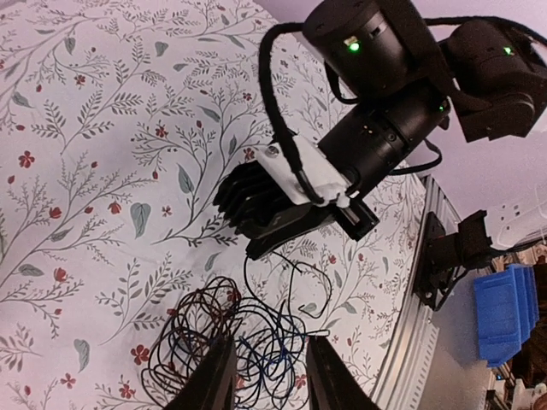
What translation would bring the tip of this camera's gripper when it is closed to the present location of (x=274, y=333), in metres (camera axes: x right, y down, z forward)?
(0.004, 0.084, 0.184)

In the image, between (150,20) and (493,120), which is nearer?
(493,120)

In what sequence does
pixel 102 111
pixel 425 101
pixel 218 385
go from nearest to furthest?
pixel 218 385
pixel 425 101
pixel 102 111

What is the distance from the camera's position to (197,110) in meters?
0.321

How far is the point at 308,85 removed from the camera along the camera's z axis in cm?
46.2

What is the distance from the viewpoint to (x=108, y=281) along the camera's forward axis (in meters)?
0.212

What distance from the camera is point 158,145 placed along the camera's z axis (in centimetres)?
28.0

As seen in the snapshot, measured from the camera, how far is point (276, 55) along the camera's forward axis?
1.459 ft

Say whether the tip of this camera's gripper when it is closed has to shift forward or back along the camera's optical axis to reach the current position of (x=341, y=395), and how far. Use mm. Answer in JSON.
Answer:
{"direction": "back", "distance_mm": 35}

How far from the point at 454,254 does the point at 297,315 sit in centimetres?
31.9

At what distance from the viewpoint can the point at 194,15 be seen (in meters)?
0.377

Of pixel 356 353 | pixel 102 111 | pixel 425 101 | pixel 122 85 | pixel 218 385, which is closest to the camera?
pixel 218 385

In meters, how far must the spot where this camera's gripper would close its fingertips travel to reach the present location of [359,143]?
0.148

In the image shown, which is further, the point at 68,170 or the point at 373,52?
the point at 68,170

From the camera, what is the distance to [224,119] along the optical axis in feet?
1.112

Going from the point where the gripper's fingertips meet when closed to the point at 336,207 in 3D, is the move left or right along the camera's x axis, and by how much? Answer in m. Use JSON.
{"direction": "right", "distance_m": 0.045}

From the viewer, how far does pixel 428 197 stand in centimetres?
57.5

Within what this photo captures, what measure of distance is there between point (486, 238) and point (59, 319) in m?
0.542

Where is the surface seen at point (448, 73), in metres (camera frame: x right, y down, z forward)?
(0.111, -0.080, 0.147)

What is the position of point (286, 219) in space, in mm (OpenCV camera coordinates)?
(8, 10, 155)

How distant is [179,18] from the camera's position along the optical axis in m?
0.359

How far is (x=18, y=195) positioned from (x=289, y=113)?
0.353 m

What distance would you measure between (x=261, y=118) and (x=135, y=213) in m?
0.207

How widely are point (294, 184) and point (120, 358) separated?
19.9 cm

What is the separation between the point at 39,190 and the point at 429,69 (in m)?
0.315

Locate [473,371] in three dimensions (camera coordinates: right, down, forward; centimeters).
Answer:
(46.8, 39.3, 48.1)
